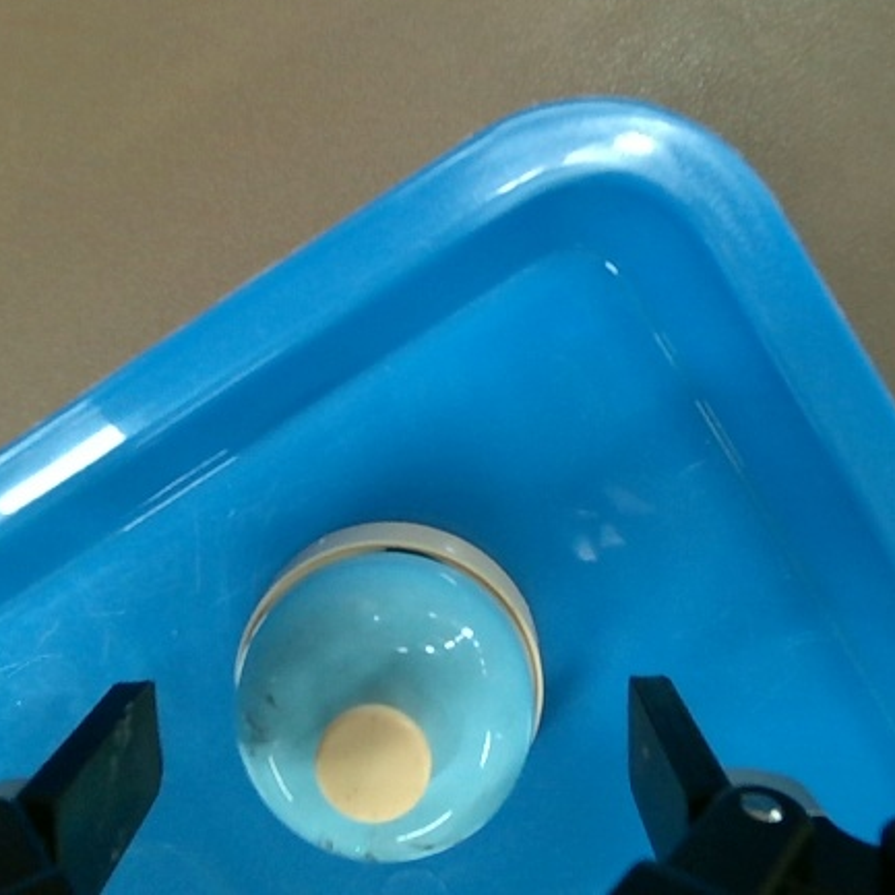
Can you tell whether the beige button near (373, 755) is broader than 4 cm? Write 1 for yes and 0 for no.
0
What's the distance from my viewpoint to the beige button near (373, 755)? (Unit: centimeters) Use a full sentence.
From the viewpoint of this photo, the beige button near (373, 755) is 13.7 cm away.
